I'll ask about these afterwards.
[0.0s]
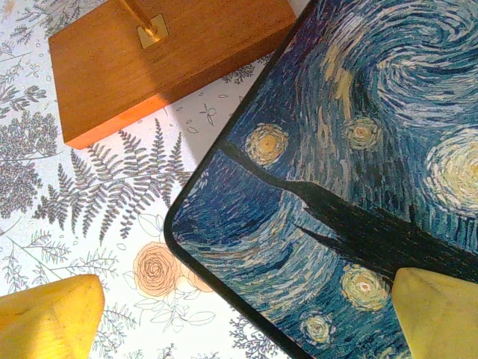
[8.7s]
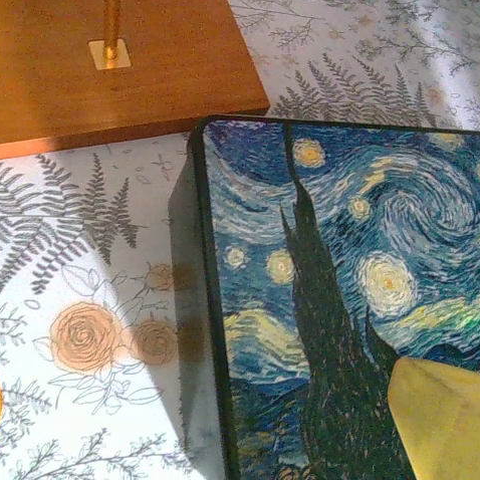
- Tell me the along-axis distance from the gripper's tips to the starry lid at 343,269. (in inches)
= 3.4
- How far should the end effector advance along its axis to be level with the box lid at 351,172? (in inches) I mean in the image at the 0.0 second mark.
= 1.3
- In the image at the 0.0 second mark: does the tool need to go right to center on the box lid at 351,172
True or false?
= true
